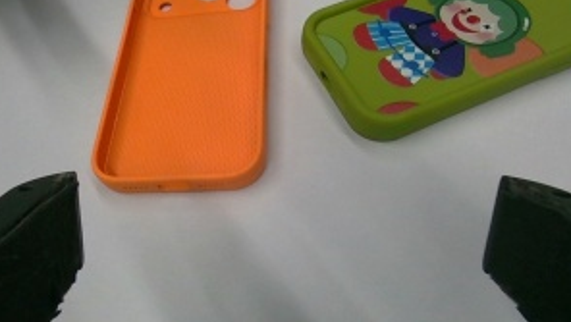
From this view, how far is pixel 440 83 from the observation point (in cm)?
18.1

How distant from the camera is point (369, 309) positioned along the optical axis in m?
0.148

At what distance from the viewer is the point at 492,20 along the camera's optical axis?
0.197 metres

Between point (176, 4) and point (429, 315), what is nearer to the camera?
point (429, 315)

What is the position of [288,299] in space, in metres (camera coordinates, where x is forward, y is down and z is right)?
(0.151, 0.050, 0.001)

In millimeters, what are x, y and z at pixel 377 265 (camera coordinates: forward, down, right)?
(155, 37, 32)

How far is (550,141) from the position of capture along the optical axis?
0.577 feet

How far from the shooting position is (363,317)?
0.482 feet

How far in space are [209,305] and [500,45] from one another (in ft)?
0.534

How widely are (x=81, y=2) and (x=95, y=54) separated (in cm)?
5.1

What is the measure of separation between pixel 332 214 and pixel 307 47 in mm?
83

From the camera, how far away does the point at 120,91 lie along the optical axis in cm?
20.1

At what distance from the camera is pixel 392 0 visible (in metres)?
0.209

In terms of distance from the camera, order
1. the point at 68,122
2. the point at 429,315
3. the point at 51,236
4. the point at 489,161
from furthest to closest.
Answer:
the point at 68,122
the point at 489,161
the point at 429,315
the point at 51,236

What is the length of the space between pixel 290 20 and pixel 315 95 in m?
0.053

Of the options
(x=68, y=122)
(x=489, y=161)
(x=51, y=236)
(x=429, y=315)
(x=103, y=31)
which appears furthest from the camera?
(x=103, y=31)

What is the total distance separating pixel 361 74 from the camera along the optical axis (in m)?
0.186

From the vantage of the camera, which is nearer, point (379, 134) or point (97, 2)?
point (379, 134)

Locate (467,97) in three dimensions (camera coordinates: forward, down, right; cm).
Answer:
(18.0, -2.6, 7.4)

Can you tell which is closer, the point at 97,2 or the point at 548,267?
the point at 548,267

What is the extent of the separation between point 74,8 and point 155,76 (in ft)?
0.295

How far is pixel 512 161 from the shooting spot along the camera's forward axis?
0.173m

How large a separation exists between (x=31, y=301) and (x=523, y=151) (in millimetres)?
176
